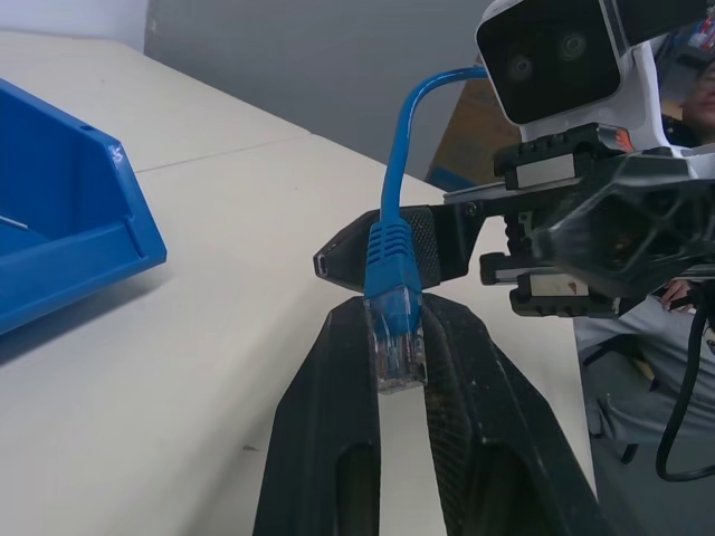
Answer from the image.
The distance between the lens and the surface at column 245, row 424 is 0.195 m.
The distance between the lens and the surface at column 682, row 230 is 0.097 m.
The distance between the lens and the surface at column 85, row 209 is 0.233 m.
